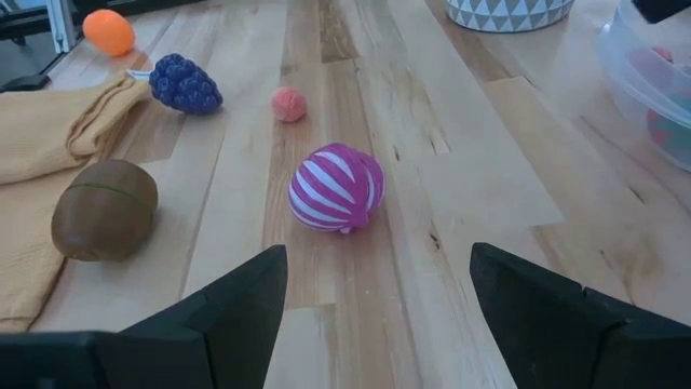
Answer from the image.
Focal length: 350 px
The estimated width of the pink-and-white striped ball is 0.05 m.
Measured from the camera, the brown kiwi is 0.20 m away.
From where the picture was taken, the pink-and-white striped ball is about 0.18 m away.
